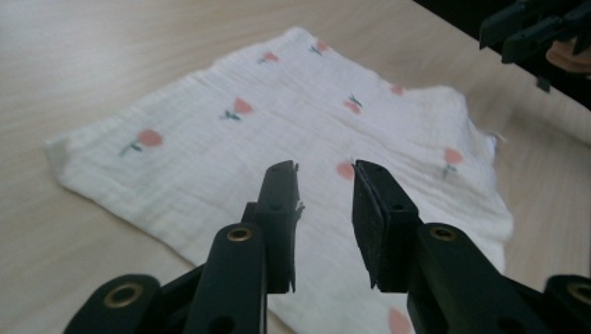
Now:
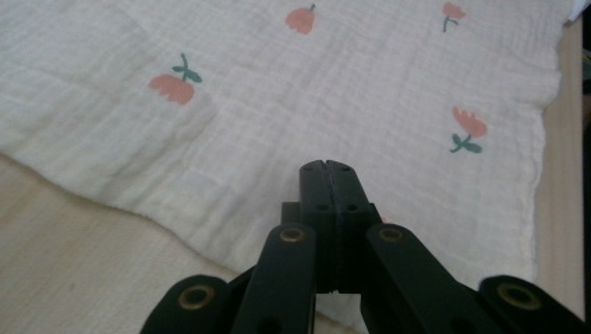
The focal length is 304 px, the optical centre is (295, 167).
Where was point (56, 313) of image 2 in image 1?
out of view
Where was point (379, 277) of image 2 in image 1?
on the gripper
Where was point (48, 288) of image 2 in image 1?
out of view
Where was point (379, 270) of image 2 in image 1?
on the gripper
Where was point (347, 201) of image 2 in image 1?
on the gripper
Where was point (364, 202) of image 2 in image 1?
on the gripper
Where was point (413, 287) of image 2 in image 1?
on the gripper
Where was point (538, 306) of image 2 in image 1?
on the gripper
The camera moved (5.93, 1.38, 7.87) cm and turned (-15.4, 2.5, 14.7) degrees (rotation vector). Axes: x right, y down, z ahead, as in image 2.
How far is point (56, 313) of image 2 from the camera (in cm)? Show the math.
Same point in image 1: out of view, so can't triangulate
Depth by eye ≈ 8.6 cm
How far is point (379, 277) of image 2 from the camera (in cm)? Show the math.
Same point in image 1: it moves with the camera, so can't triangulate
Depth by eye ≈ 6.3 cm
